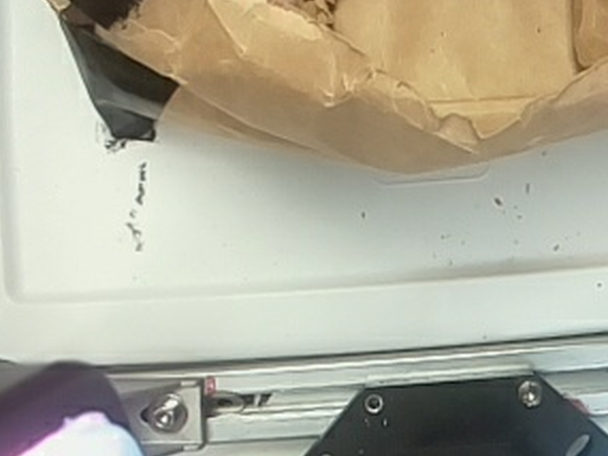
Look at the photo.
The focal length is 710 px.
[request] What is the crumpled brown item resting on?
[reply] It is resting on a white plastic surface that looks like a tray or bin.
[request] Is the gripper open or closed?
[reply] It can't be clearly told from this view
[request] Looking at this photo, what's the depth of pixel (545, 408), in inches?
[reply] 10.2 inches
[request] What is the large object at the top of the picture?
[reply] A crumpled brown paper bag
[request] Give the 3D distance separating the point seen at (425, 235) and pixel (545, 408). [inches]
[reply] 3.1 inches
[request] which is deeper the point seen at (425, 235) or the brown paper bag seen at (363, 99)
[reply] the point seen at (425, 235)
